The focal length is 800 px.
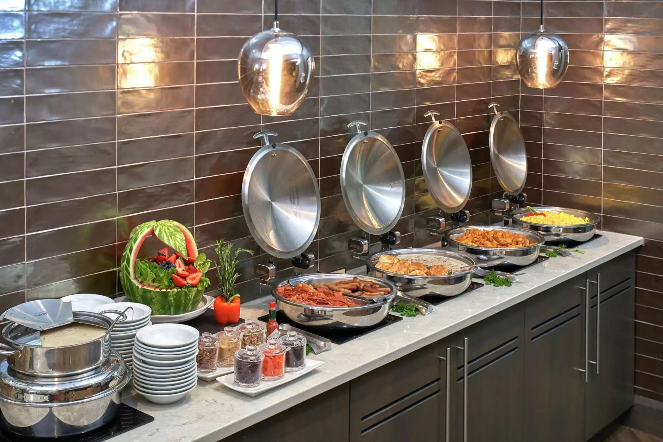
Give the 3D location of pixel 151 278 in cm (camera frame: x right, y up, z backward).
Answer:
(-55, -17, -244)

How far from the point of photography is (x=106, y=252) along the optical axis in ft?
8.32

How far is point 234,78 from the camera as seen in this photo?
2.83 metres

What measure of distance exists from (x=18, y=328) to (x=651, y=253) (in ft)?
9.83

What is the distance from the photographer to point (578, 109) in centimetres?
405

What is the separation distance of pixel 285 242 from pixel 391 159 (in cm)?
69

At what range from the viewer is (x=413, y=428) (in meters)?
2.68

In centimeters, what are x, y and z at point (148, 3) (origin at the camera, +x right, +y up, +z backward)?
(-57, 68, -252)

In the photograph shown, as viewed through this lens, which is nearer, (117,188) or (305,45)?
(305,45)

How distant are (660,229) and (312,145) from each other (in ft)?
5.95

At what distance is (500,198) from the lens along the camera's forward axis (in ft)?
14.0

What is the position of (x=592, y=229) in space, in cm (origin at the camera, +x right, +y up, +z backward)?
(122, -4, -376)

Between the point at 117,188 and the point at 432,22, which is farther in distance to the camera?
the point at 432,22

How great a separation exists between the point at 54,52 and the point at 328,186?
1289 millimetres

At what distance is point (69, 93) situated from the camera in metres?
2.35

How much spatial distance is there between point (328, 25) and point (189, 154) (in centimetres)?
82

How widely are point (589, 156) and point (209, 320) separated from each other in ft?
7.52

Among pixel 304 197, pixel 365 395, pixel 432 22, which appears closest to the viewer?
pixel 365 395

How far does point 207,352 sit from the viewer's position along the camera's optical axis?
229cm

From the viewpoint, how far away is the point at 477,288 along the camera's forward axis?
10.3ft

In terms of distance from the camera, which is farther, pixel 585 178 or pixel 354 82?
pixel 585 178

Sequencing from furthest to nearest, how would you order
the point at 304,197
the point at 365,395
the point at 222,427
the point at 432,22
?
the point at 432,22
the point at 304,197
the point at 365,395
the point at 222,427

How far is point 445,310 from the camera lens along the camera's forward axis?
2.89 meters
